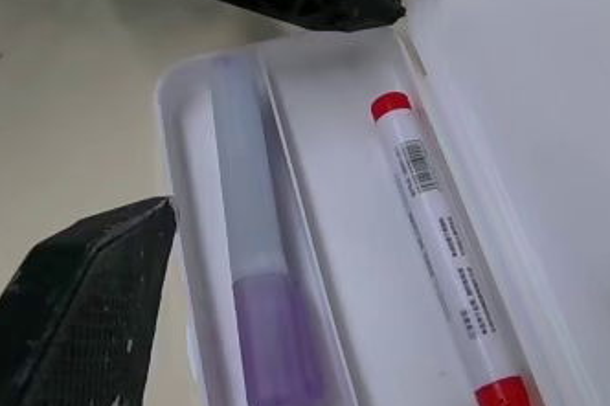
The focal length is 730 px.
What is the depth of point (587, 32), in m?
0.192
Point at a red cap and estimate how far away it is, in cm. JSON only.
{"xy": [504, 401], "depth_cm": 19.2}
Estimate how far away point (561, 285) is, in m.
0.196
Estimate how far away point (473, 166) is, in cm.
22.6
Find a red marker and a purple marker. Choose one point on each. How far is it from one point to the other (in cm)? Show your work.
Red marker: at (476, 327), depth ≈ 20.6 cm
Purple marker: at (280, 359), depth ≈ 18.7 cm
Gap across the image ≈ 5.4 cm
Depth gap = 20.6 - 18.7 = 1.9 cm
Straight-line distance = √(gap across the image² + depth gap²) = √(5.4² + 1.9²) = 5.7 cm
